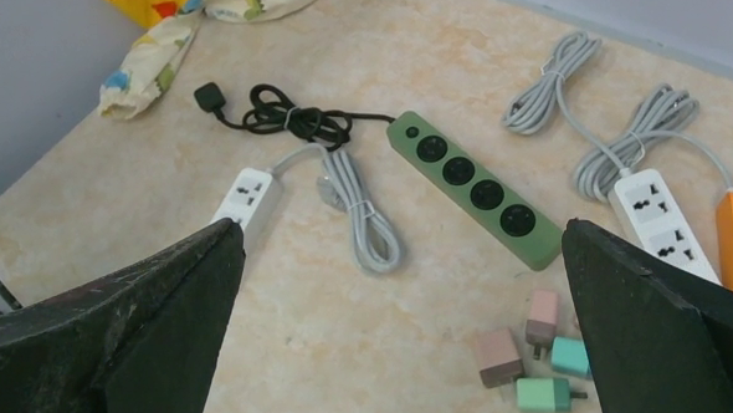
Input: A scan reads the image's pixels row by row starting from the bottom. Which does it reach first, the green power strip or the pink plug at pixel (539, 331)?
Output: The pink plug
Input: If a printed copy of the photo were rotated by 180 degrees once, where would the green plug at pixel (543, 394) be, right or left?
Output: Left
